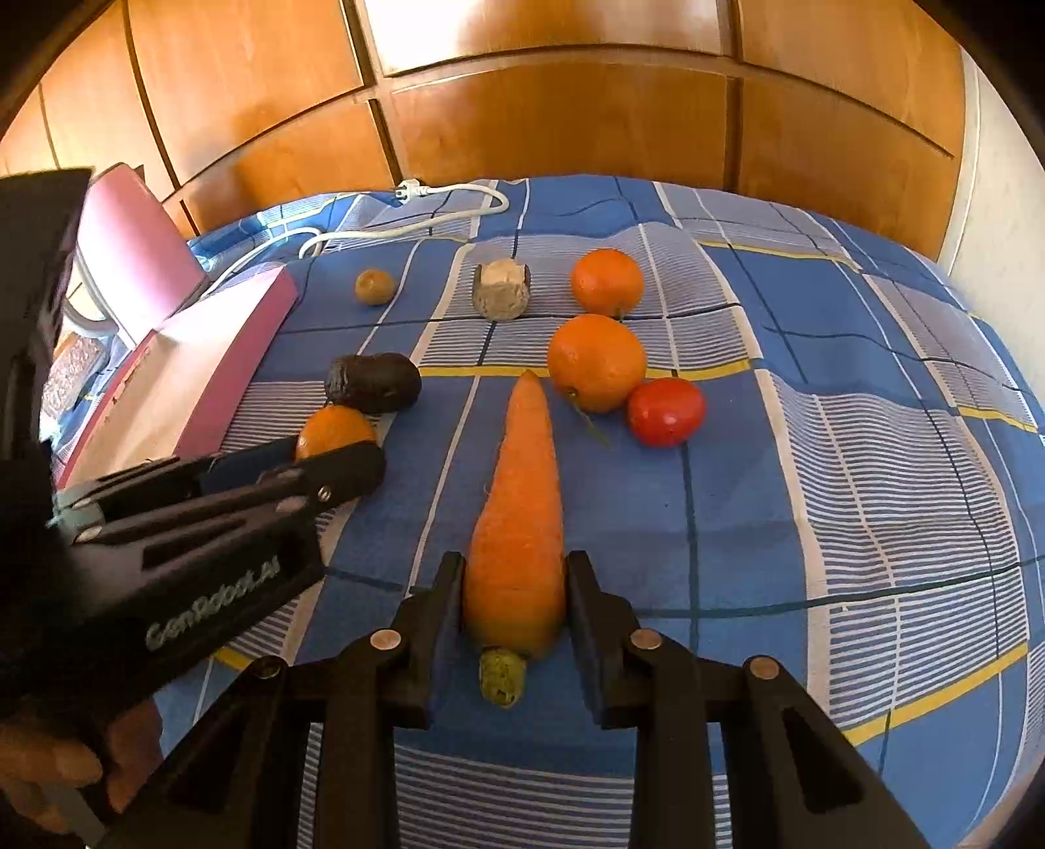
estimated depth of the carrot: 10.4 cm
the blue checked cloth seen at x=847, y=523 ↔ the orange seen at x=596, y=360 distance: 11.7 cm
the blue checked cloth range from camera: 11.1 cm
true width of the carrot: 2.6 cm
distance camera to the orange seen at x=596, y=360: 14.3 cm
